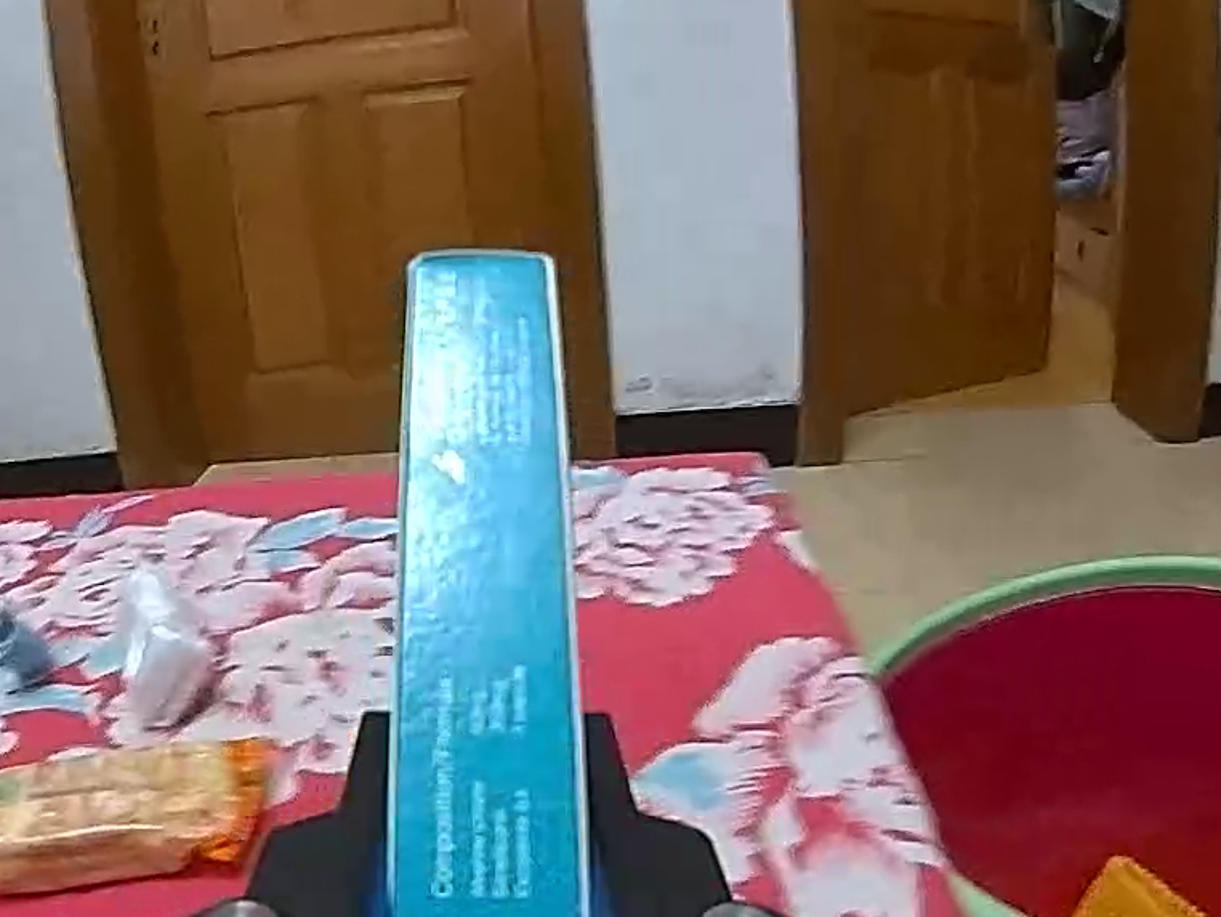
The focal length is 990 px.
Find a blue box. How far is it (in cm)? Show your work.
Pixel: (484, 613)
Opposite edges: (399, 618), (572, 615)
Apparent size = √((572 - 399)² + (618 - 615)²) = 173 px
Real size ≈ 1.8 cm
Depth = focal length · real size / apparent size = 990 · 1.8 / 173 = 10.3 cm
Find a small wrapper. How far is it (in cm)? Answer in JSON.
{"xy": [1141, 901], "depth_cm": 38.4}
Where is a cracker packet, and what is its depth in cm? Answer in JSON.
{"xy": [106, 816], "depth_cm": 25.0}
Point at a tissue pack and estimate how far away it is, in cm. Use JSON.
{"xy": [161, 648], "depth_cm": 31.7}
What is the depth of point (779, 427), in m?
1.797
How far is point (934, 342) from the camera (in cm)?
205.2
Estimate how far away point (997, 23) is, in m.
1.821
